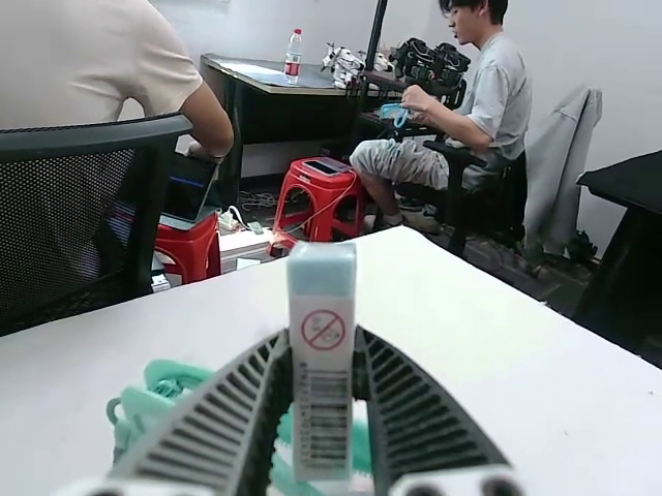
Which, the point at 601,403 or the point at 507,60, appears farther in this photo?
the point at 507,60

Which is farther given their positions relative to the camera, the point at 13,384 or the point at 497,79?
the point at 497,79

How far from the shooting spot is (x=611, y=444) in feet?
1.403

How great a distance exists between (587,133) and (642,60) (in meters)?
0.739

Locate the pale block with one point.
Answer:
(322, 362)

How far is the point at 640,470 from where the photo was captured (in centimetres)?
40.7

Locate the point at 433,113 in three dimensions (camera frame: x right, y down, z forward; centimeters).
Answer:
(34.5, -46.5, 158.2)

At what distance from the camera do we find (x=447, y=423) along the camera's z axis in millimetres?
91

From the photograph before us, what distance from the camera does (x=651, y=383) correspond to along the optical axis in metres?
0.504

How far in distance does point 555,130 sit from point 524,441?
1.544 m

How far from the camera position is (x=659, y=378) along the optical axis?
513 mm

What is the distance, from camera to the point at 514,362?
50.5 centimetres

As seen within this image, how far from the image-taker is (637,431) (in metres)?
0.445

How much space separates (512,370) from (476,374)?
0.140ft

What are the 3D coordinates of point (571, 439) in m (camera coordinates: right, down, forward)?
(0.218, 0.172, 0.426)

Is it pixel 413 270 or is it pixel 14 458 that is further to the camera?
pixel 413 270

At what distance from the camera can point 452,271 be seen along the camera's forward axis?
655mm

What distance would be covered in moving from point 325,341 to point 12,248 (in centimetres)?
49.3
